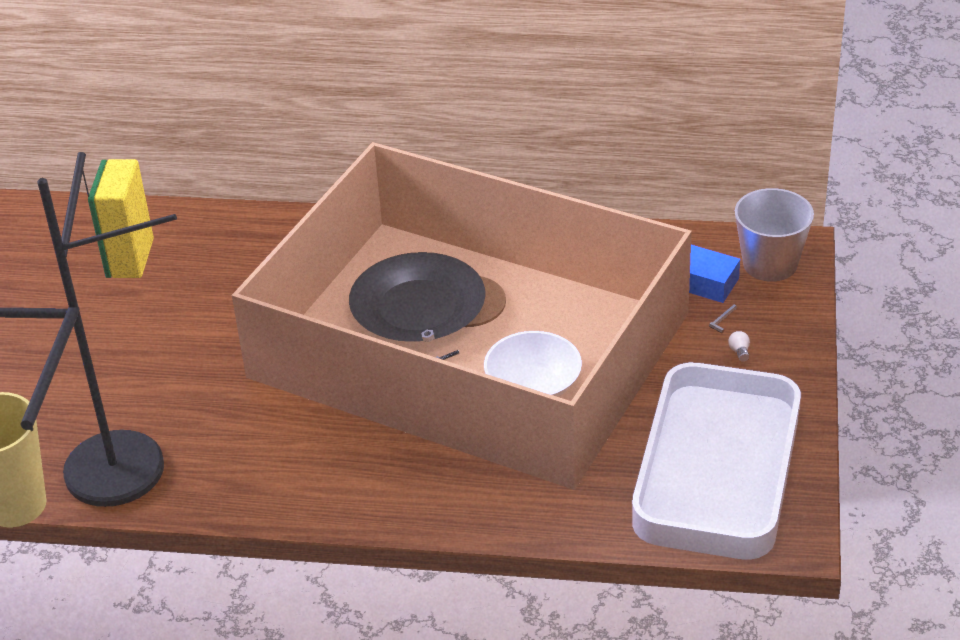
**Question:** What depth would a depth sensor at the camera report for the bowl located at (535, 361)? (in metres)
**Answer:** The bowl located at (535, 361) sits about 2.04 m away.

**Question:** For this image, determine the depth of point (355, 399). (in metres)
**Answer:** Depth: 1.98 m.

**Question:** Tell me the distance between the camera and the cup located at (772, 232). (in metres)
**Answer:** I'd estimate 2.17 m.

